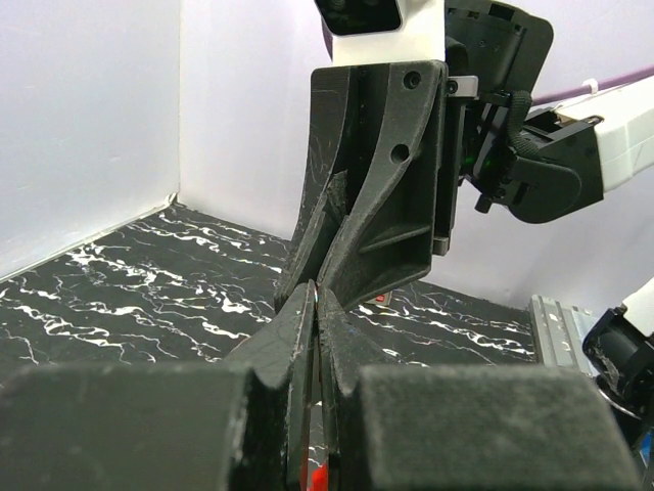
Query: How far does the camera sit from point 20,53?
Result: 20.2 in
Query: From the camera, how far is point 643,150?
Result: 10.6 in
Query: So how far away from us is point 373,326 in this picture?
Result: 22.4 in
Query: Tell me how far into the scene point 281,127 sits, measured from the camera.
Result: 29.4 in
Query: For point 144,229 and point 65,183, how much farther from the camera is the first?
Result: 3.8 in
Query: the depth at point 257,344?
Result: 3.6 in
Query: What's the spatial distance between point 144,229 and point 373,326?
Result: 17.5 in
